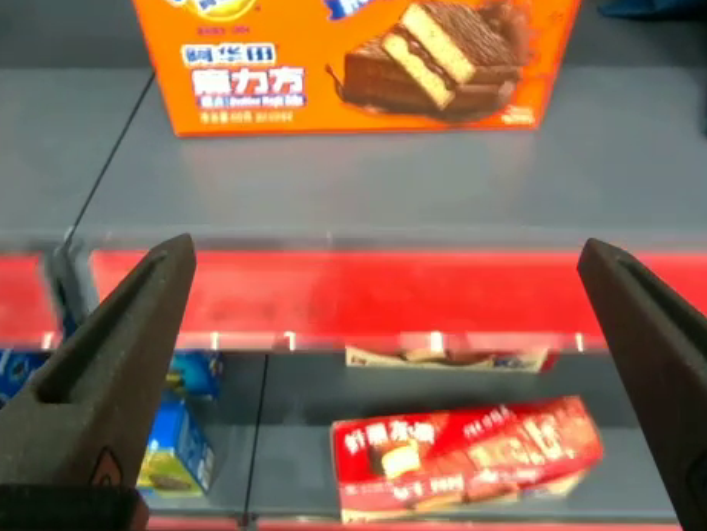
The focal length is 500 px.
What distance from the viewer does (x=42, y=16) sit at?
1.046ft

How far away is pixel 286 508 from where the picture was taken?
20.04 inches

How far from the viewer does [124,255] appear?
203 millimetres

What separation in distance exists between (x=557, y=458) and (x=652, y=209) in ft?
1.021

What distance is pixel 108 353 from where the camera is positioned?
84 millimetres

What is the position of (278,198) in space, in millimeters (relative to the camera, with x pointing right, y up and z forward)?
(-31, 28, 212)

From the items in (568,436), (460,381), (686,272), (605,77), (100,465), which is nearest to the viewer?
(100,465)

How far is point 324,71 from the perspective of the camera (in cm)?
21.9

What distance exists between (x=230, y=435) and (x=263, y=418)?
3.9cm

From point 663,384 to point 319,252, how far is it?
0.132 m

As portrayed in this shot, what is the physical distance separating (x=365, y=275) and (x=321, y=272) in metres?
0.018

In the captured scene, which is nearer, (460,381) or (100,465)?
(100,465)

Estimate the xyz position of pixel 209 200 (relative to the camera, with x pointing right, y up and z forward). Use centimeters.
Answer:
(-6.1, 2.8, 21.2)

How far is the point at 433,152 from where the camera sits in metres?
0.231

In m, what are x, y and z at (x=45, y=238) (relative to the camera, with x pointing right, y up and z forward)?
(-0.124, 0.011, 0.202)

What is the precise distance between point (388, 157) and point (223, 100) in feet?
0.260

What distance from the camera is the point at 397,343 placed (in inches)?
8.48

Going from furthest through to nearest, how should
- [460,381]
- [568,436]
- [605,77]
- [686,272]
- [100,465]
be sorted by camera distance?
[460,381], [568,436], [605,77], [686,272], [100,465]

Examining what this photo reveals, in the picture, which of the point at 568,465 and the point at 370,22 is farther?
the point at 568,465

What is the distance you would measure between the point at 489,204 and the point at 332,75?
8.9 cm

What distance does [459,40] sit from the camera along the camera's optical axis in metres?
0.211

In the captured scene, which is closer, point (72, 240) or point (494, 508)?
point (72, 240)

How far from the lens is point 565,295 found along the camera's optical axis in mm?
202
